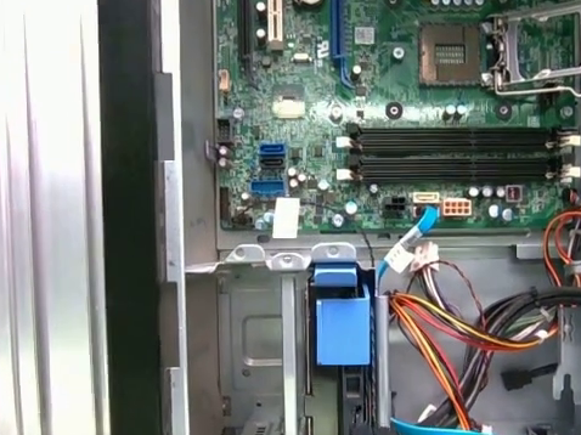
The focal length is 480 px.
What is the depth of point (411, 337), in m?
0.281
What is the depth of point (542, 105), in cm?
33.0
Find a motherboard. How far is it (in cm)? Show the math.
Position in the image: (361, 108)
Endpoints: (216, 99), (575, 99)
Span in the image = 575 - 216 = 359 px
Physical span ≈ 24.6 cm
Distance from the camera = focal length × physical span / span in the image = 480 × 24.6 / 359 = 32.9 cm
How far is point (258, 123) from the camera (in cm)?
32.6
